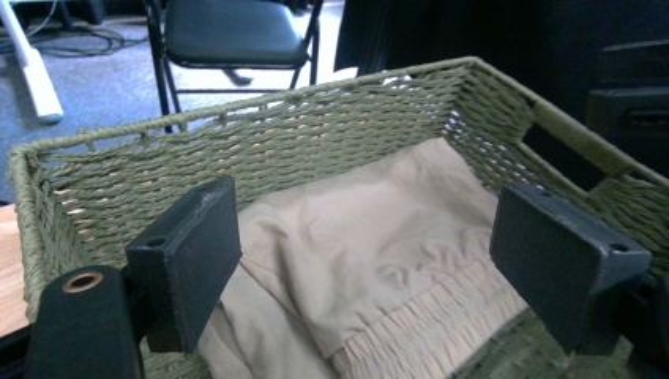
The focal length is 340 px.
What is the depth value of pixel (609, 319)? A rough figure will do. Reply in plain English.
About 7 cm.
What is the depth value of pixel (414, 62)? A rough figure will do. Reply in plain English.
About 141 cm.
What is the depth value of pixel (171, 52)? A rough figure will do. Reply in plain English.
About 84 cm.
What is the depth value of pixel (201, 116)? A rough figure will do. Reply in plain English.
About 22 cm.
What is the depth value of pixel (535, 75)? A rough figure will do. Reply in plain English.
About 106 cm.
What is the depth value of pixel (283, 114)? A rough figure will do. Reply in plain English.
About 26 cm.
Estimate how far from the lens pixel (104, 177) is. A rough figure will do. Reply in plain English.
20 cm from the camera.
